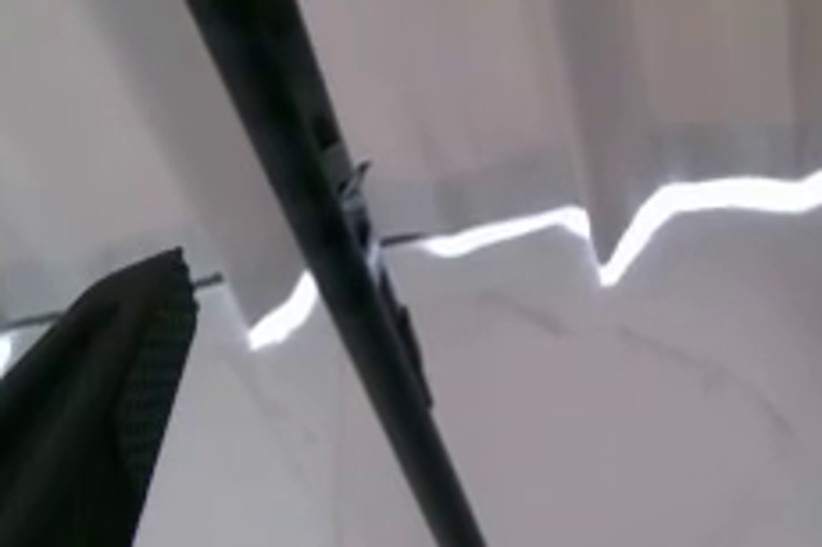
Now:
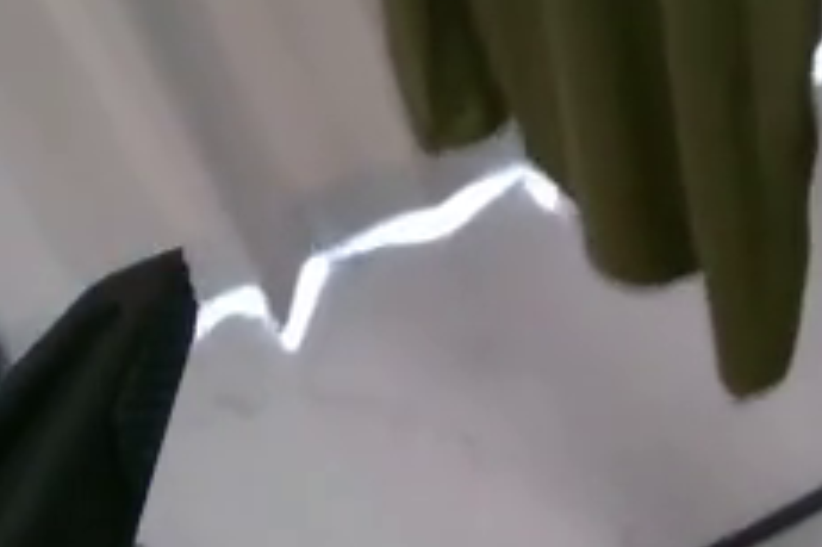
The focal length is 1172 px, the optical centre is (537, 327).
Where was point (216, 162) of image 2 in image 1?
[585, 74]
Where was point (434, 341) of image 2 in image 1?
[764, 308]
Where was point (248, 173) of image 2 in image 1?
[614, 91]
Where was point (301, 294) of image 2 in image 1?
[634, 232]
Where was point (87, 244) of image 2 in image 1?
[440, 116]
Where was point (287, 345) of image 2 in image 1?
[604, 280]
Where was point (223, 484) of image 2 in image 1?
[519, 402]
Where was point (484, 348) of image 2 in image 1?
[817, 329]
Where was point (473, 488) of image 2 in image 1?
[775, 476]
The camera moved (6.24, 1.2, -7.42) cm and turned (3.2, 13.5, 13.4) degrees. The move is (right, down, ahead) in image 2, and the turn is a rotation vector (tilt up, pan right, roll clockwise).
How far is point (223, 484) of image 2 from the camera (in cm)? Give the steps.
In image 1: (519, 402)
Lens distortion: small
Without the rotation = (519, 402) rotated by (-3.2, -13.5, -13.4) degrees = (265, 506)
Disparity in x = 265 - 223 = 42 px
Pixels from centre = 265 - 537 = -272 px
Depth = (focal length * move right - pixels from centre * move ahead) / disparity = (1172 * 6.24 - (-272) * (-7.42)) / 42 = (7313.28 - 2018.24) / 42 = 5295.04 / 42 = 126.1 cm
